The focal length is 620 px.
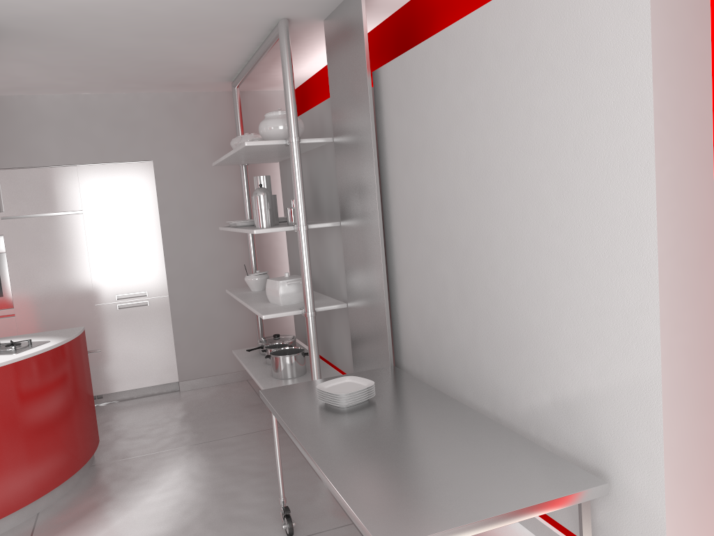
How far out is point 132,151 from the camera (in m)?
5.22

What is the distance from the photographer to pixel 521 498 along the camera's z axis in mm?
1747

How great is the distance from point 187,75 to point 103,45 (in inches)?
40.4

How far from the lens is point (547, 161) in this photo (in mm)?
1962

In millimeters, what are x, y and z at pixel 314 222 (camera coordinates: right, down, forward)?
(-270, -287, 3951)

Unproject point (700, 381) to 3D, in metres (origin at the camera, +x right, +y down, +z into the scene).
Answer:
(0.93, 0.31, 1.68)

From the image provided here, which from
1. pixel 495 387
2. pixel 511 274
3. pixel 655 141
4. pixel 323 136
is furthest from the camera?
pixel 323 136

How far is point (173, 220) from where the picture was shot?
17.6ft

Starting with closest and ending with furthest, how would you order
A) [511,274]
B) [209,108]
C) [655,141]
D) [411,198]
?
[655,141], [511,274], [411,198], [209,108]

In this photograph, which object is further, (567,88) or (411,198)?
(411,198)

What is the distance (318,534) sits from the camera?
2.93 metres

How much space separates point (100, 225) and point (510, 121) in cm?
406

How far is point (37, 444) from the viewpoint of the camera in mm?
3361

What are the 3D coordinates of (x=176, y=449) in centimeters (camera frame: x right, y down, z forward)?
(-121, 122, 414)

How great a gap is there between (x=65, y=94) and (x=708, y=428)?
505cm

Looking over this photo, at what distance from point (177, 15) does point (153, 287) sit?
270 centimetres

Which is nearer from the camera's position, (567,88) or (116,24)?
(567,88)

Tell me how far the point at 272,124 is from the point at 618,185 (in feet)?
8.17

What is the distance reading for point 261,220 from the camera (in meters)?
3.83

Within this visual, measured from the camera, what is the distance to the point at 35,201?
4.99 m

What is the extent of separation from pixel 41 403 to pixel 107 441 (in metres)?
1.12

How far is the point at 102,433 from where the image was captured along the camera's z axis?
15.0 ft

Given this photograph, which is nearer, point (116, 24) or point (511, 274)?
point (511, 274)
